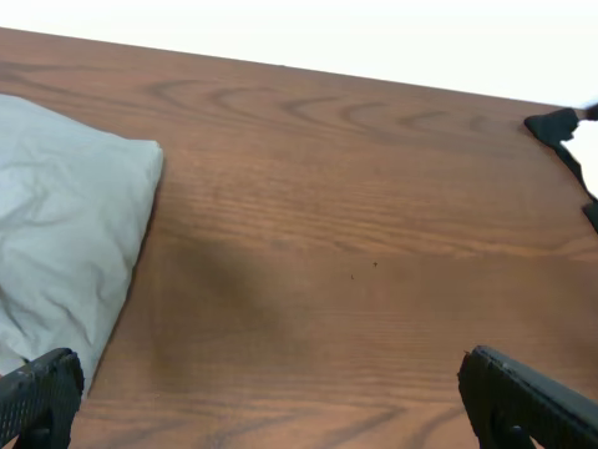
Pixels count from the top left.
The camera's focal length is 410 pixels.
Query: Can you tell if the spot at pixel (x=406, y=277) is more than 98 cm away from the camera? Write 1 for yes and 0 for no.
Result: 0
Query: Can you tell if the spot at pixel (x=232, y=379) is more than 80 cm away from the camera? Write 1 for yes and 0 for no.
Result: 0
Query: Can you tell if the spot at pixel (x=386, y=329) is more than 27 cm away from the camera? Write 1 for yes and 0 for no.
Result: 1
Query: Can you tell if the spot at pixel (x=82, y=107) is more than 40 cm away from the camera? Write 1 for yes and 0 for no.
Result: 1
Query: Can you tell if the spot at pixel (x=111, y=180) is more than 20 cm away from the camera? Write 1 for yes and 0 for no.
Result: 1
